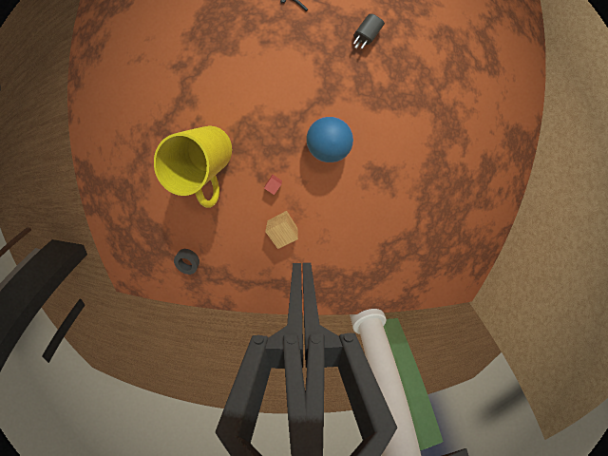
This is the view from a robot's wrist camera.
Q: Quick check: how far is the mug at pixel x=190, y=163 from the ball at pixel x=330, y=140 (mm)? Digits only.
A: 224
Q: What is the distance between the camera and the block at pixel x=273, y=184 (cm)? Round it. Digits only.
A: 34
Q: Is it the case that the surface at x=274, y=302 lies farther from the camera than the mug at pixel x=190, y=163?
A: Yes.
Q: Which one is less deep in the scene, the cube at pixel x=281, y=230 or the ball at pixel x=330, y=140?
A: ball
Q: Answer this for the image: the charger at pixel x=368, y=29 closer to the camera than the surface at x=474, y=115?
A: Yes.
